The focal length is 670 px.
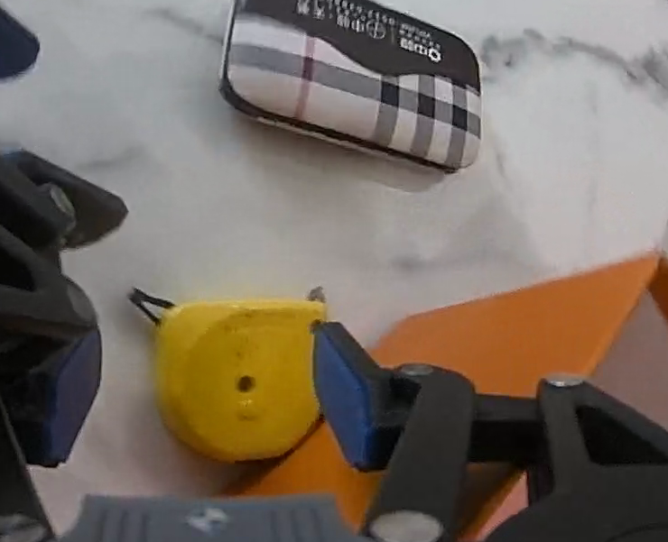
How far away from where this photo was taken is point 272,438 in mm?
200

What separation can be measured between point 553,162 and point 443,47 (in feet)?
0.28

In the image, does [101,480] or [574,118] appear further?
[574,118]

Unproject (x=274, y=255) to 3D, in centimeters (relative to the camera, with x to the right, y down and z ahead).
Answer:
(-2.0, -0.5, 23.2)

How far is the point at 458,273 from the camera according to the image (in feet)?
0.88

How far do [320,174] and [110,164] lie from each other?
0.08 meters

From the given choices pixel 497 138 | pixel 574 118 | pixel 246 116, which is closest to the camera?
pixel 246 116

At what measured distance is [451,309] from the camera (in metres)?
0.22

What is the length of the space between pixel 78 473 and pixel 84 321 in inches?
4.47

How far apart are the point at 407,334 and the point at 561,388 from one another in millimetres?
135

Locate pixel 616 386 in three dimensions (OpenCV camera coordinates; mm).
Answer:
(82, 35, 181)

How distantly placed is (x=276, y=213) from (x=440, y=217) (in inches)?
2.79

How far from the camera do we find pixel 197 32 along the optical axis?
0.23 metres

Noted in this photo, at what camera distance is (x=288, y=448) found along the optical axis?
203 millimetres

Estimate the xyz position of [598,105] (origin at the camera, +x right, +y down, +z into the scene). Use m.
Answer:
(0.142, -0.081, 0.331)

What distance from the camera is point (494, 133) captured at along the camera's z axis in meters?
0.29

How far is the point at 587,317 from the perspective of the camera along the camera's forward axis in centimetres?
15.0

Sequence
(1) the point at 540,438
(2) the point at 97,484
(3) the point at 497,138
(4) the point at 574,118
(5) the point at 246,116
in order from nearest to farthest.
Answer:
1. (1) the point at 540,438
2. (2) the point at 97,484
3. (5) the point at 246,116
4. (3) the point at 497,138
5. (4) the point at 574,118

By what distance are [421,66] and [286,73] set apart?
58 millimetres

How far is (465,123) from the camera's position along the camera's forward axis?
257 mm

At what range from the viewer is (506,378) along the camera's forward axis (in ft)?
0.50

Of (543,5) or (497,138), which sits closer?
(497,138)

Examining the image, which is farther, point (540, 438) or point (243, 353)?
point (243, 353)
